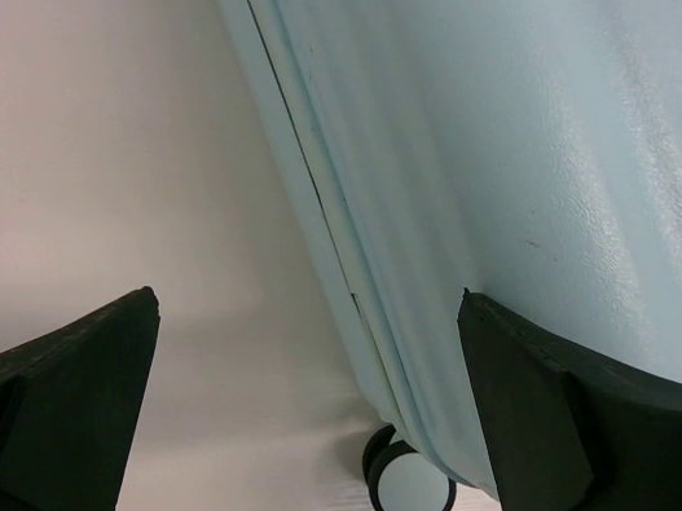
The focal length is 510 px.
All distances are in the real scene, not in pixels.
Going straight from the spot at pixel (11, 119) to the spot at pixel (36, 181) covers 0.045 m.
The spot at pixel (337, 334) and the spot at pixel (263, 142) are 0.148 m apart.
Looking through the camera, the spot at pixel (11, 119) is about 0.326 m away.
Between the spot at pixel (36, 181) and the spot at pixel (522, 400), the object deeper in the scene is the spot at pixel (36, 181).
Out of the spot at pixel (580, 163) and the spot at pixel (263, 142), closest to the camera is the spot at pixel (580, 163).
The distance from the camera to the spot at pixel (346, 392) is 0.360 m.
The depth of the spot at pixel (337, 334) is 0.363 m.
